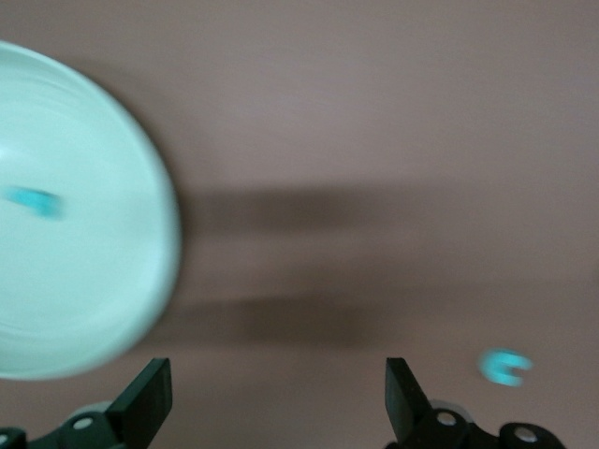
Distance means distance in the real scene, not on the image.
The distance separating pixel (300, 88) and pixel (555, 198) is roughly 180 mm.
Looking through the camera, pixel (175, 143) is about 224 mm away.
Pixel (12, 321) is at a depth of 238 mm.
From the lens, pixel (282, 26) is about 212 mm away.
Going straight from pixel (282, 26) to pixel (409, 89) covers 85 mm.
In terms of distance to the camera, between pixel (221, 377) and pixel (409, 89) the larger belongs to pixel (221, 377).
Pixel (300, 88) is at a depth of 219 mm.
